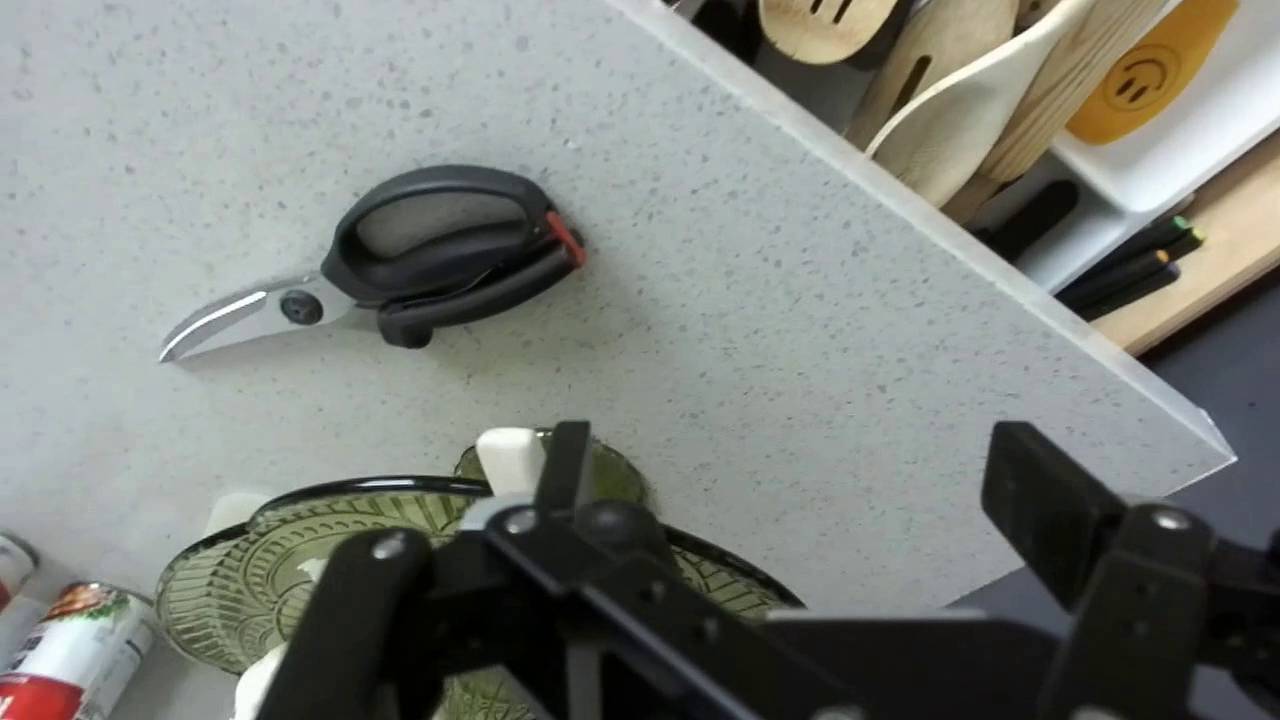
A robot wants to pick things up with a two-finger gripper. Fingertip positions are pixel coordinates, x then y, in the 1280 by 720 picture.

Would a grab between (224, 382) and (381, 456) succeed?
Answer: No

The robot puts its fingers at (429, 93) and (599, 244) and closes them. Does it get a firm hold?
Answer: No

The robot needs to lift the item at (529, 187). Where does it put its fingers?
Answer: [[320, 207], [501, 317]]

